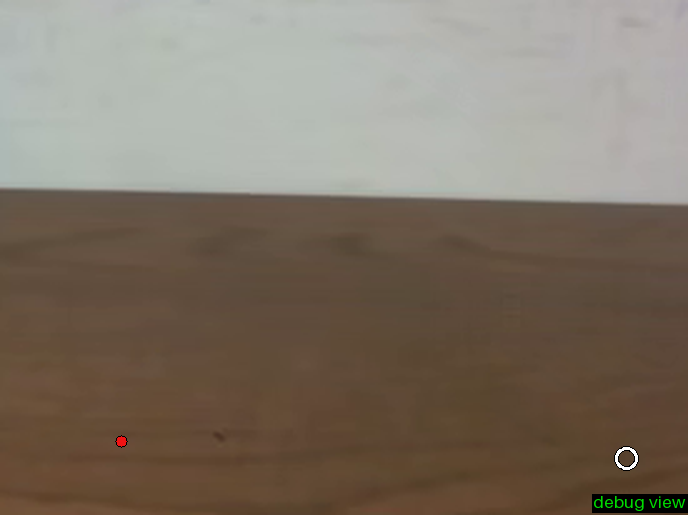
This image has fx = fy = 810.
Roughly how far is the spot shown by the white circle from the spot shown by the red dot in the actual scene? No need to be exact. Around 228 mm
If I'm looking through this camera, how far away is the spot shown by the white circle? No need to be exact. Around 395 mm
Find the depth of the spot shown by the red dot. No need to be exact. Around 356 mm
